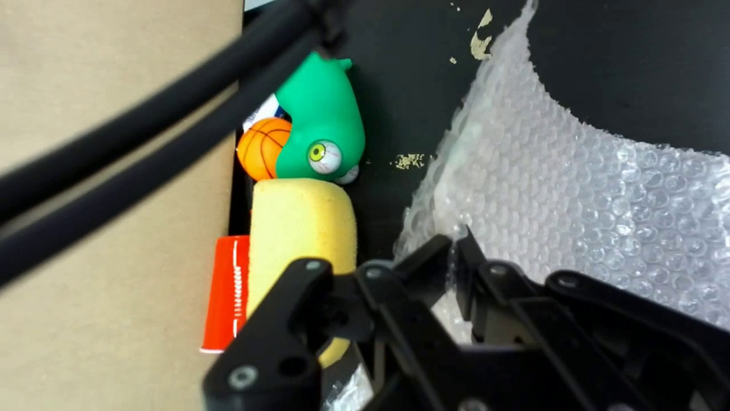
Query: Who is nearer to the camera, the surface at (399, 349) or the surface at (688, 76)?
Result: The surface at (399, 349).
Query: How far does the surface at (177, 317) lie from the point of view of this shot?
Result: Around 41.2 cm.
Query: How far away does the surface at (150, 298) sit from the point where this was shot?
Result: Around 40.0 cm.
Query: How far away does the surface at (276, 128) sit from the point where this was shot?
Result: Around 38.7 cm.
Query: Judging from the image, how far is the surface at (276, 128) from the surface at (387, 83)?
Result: Around 11.0 cm.
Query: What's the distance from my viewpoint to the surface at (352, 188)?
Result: Around 39.2 cm.
